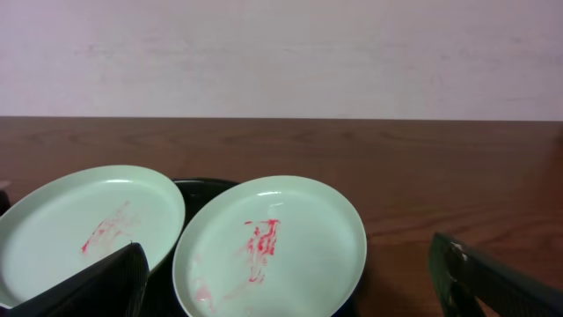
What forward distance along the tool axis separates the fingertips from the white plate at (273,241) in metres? 0.156
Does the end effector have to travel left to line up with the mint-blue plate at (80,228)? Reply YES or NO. YES
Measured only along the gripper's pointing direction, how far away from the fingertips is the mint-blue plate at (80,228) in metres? 0.173
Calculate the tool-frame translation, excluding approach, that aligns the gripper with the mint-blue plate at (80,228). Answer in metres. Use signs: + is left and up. (0.216, -0.126)
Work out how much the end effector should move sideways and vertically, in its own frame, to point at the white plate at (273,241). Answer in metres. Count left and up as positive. (0.007, -0.127)
